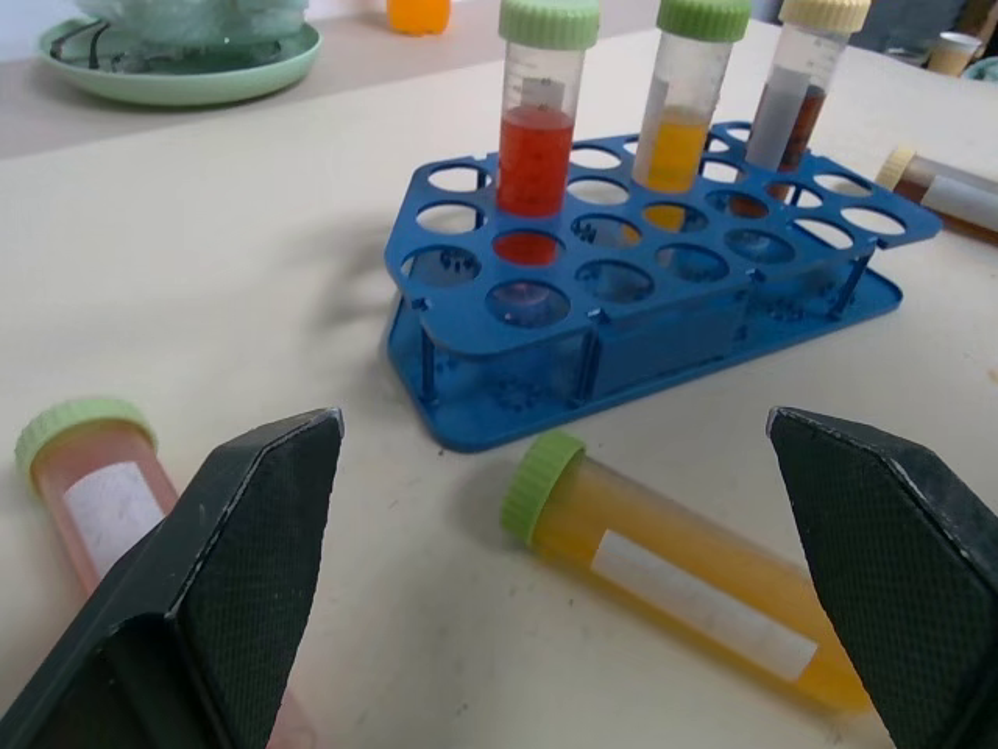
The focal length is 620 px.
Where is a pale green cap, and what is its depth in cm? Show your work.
Position in the image: (541, 24)
Endpoints: (499, 24), (598, 24)
Apparent size = 598 - 499 = 99 px
Physical size ≈ 3.3 cm
Distance from the camera = focal length · physical size / apparent size = 620 · 3.3 / 99 = 20.7 cm
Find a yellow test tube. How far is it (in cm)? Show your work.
Position in the image: (702, 581)
Endpoints: (669, 629), (726, 530)
Apparent size = √((726 - 669)² + (629 - 530)²) = 114 px
Physical size ≈ 3.2 cm
Distance from the camera = focal length · physical size / apparent size = 620 · 3.2 / 114 = 17.4 cm
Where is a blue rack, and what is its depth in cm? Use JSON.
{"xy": [507, 350], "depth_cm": 19.3}
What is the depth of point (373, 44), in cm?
57.8
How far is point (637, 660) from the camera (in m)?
0.16
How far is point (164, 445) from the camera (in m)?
0.21
